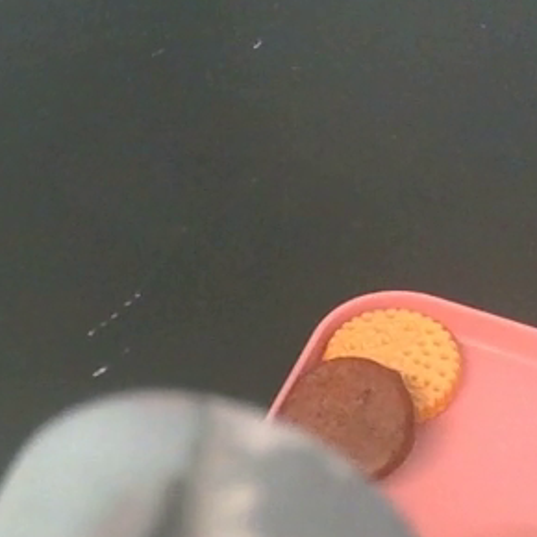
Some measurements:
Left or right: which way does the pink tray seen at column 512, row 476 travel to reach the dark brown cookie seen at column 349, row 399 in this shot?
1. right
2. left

2

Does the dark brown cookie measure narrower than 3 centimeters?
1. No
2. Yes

1

